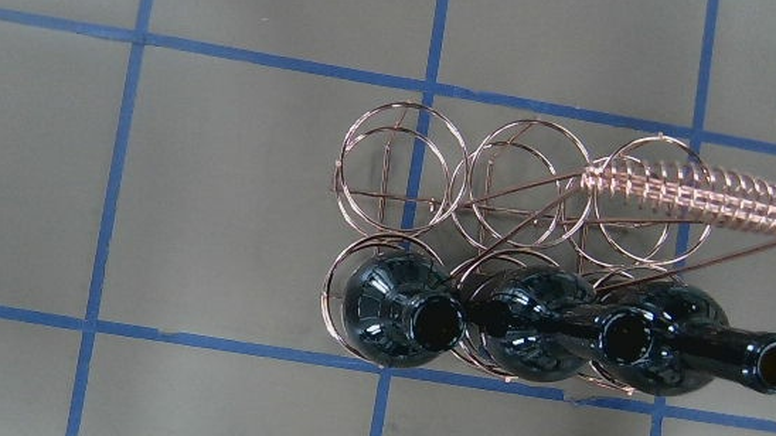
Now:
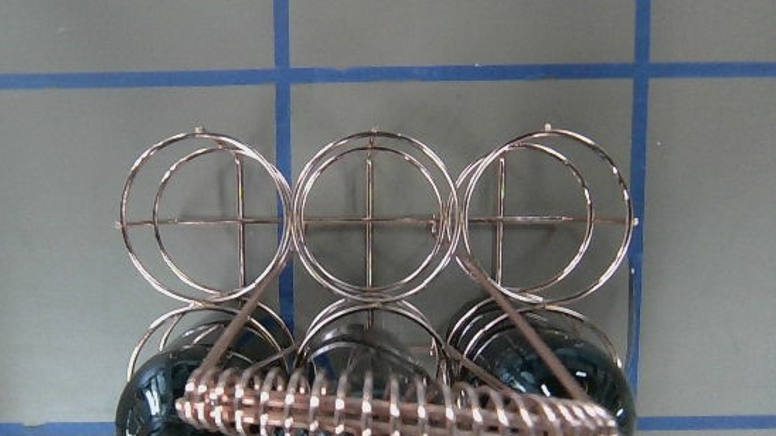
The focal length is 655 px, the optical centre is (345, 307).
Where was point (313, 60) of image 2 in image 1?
[455, 80]
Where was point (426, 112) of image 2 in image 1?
[535, 135]
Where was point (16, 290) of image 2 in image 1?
[179, 216]
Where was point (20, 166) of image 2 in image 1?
[207, 116]
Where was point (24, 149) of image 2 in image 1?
[213, 104]
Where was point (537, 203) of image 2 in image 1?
[609, 219]
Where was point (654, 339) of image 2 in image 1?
hidden
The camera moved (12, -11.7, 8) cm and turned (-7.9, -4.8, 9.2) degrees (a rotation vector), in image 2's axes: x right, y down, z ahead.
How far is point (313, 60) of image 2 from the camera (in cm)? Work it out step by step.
Match in image 1: (455, 80)
Lens distortion: small
Without the rotation = (455, 80) rotated by (7.9, 4.8, -9.2) degrees = (472, -52)
Disparity in x = 472 - 313 = 159 px
Pixels from centre = 472 - 345 = 127 px
Depth = (focal length * move right - pixels from centre * move ahead) / disparity = (655 * 12 - 127 * 8) / 159 = (7860 - 1016) / 159 = 6844 / 159 = 43.0 cm
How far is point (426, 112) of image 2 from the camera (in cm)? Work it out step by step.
Match in image 1: (535, 135)
Lens distortion: small
Without the rotation = (535, 135) rotated by (7.9, 4.8, -9.2) degrees = (567, -8)
Disparity in x = 567 - 426 = 141 px
Pixels from centre = 567 - 345 = 222 px
Depth = (focal length * move right - pixels from centre * move ahead) / disparity = (655 * 12 - 222 * 8) / 141 = (7860 - 1776) / 141 = 6084 / 141 = 43.1 cm
